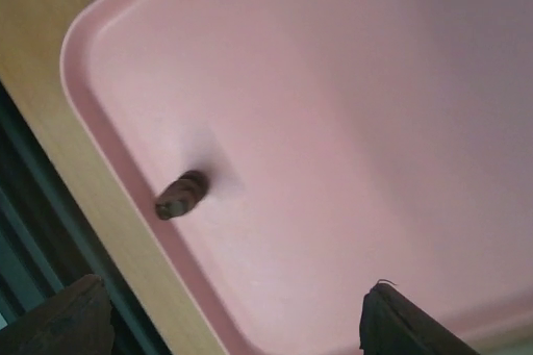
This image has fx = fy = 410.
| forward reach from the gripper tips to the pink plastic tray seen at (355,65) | 11.1 cm. |
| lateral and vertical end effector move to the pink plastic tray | 5.1 cm to the right / 3.0 cm up. |
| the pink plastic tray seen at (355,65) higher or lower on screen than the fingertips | Higher. |
